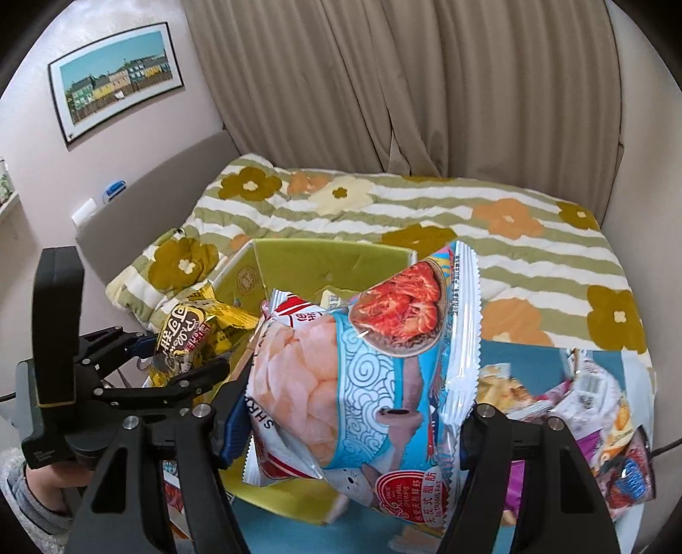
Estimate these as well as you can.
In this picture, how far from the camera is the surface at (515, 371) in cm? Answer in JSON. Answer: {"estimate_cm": 29.1}
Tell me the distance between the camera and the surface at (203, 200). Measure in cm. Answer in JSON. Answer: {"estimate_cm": 104.7}
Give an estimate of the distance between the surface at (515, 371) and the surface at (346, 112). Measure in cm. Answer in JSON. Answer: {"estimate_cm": 130.4}
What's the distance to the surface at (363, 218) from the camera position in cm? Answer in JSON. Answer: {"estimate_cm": 93.7}
